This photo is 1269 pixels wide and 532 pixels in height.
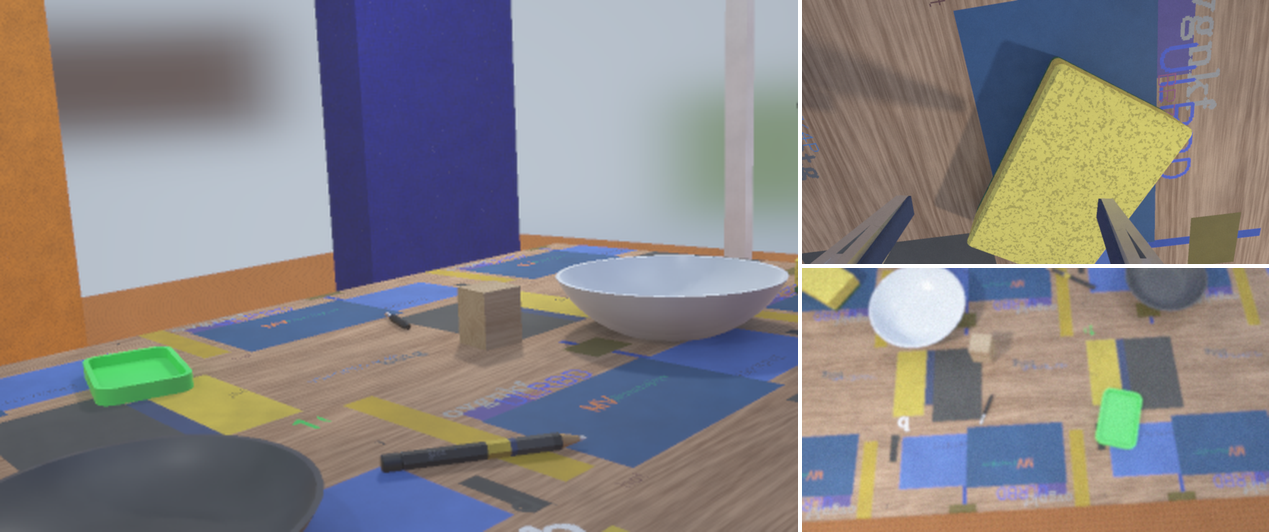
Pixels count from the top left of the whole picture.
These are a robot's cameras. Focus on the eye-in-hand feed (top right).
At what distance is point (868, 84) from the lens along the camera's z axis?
0.145 m

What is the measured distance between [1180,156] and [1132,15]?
0.085 meters

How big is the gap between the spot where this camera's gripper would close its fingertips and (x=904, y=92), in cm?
9.4

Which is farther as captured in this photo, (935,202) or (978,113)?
(935,202)

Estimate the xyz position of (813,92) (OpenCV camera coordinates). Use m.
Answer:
(-0.119, -0.021, 0.146)

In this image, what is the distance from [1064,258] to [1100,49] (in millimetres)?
112

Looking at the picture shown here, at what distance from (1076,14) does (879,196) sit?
6.21 inches

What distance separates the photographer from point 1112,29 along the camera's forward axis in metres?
0.135

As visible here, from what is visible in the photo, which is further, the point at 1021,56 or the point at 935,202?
the point at 935,202

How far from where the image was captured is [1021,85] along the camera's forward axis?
5.71 inches

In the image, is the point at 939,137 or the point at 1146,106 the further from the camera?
the point at 939,137

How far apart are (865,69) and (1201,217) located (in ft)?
0.714

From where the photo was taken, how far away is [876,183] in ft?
0.549

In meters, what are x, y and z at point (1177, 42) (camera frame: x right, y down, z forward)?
(0.071, -0.045, 0.137)

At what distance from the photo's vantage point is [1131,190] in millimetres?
133

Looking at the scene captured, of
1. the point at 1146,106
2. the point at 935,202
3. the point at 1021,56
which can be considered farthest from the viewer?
the point at 935,202

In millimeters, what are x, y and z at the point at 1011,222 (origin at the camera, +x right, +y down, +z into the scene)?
(-12, 46, 140)

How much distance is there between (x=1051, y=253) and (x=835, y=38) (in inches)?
6.18

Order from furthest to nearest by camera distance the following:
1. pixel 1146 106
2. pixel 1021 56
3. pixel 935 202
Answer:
pixel 935 202
pixel 1021 56
pixel 1146 106

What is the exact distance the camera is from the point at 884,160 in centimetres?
16.2

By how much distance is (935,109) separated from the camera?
0.150m

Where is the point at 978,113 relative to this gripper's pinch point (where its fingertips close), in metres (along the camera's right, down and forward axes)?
(-0.021, -0.035, 0.060)

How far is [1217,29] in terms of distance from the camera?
0.135 m

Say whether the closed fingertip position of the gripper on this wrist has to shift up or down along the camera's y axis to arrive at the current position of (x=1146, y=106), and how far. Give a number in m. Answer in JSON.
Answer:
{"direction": "up", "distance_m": 0.036}

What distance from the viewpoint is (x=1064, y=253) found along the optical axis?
0.148 metres

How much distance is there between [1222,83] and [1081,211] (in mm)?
101
